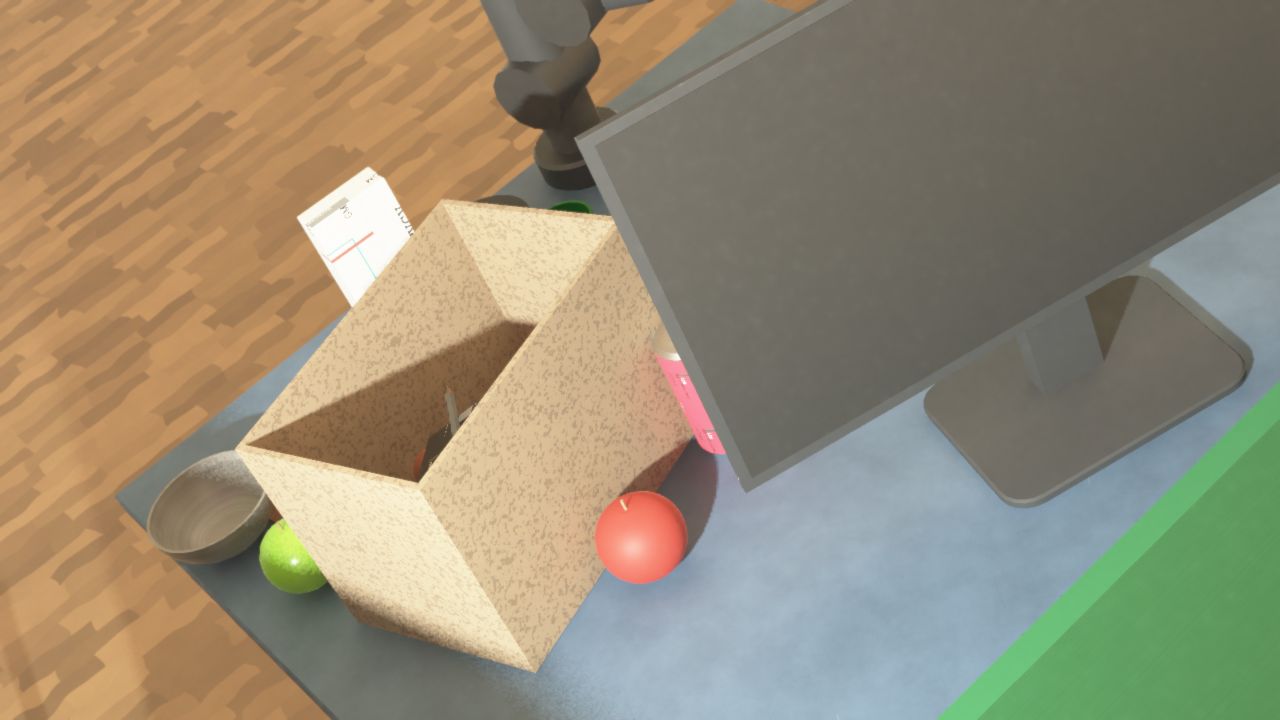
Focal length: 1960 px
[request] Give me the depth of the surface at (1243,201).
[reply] 1.53 m.
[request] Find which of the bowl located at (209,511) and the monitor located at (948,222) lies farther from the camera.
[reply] The bowl.
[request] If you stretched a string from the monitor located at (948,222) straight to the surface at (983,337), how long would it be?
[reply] 0.12 m.
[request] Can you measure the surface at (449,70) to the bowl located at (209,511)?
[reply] 2.37 m.
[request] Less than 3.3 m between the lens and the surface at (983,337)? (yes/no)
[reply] Yes.
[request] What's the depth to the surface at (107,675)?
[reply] 3.10 m.
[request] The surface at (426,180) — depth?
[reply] 3.82 m.
